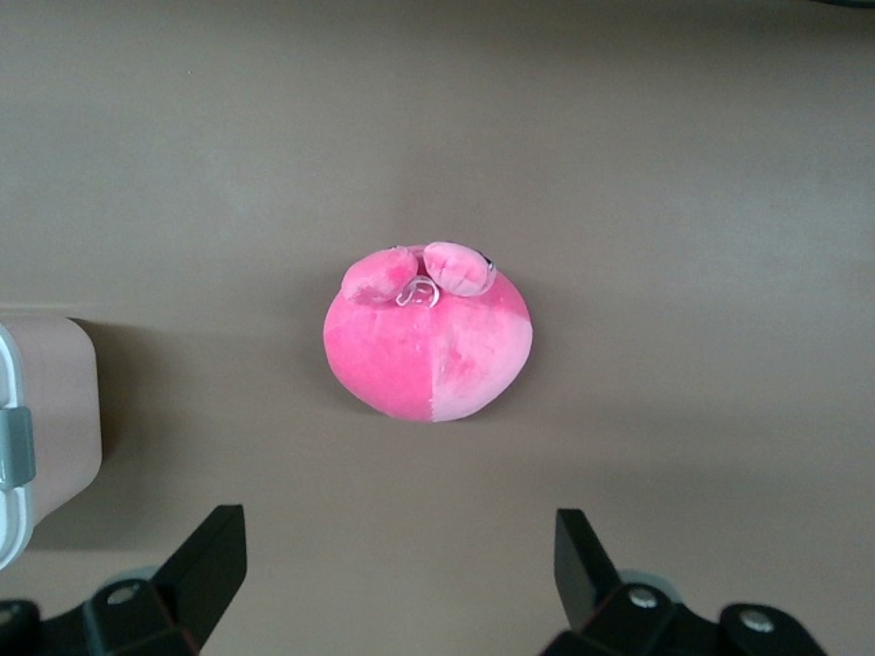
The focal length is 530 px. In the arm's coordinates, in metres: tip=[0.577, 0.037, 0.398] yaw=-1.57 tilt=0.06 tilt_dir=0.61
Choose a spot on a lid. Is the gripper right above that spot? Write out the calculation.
Lid: at (17, 429)
Spot straight below the gripper: (435, 380)
Gap right in the image ~ -0.339 m
Gap up in the image ~ -0.036 m
Image right, in the arm's axes = (cos(yaw), sin(yaw)) = (cos(-1.57), sin(-1.57)) = (0.001, -1.000)
Image up, in the arm's axes = (-sin(yaw), cos(yaw)) = (1.000, 0.001)
Move = gap right * image right + gap up * image up = -0.339 * (0.001, -1.000) + (-0.036) * (1.000, 0.001) = (-0.036, 0.339) m
Target = tip + move = (0.577, 0.037) + (-0.036, 0.339) = (0.541, 0.376) m
Distance to move = sqrt((-0.036)**2 + 0.339**2) = 0.341 m
Lined up (within 0.02 m)? 0.341 >= 0.02, so no
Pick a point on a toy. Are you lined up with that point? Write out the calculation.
Toy: at (427, 335)
Spot straight below the gripper: (435, 380)
Gap right in the image ~ -0.005 m
Gap up in the image ~ 0.037 m
Image right, in the arm's axes = (cos(yaw), sin(yaw)) = (cos(-1.57), sin(-1.57)) = (0.001, -1.000)
Image up, in the arm's axes = (-sin(yaw), cos(yaw)) = (1.000, 0.001)
Move = gap right * image right + gap up * image up = -0.005 * (0.001, -1.000) + 0.037 * (1.000, 0.001) = (0.037, 0.005) m
Target = tip + move = (0.577, 0.037) + (0.037, 0.005) = (0.614, 0.042) m
Distance to move = sqrt(0.037**2 + 0.005**2) = 0.037 m
Lined up (within 0.02 m)? 0.037 >= 0.02, so no
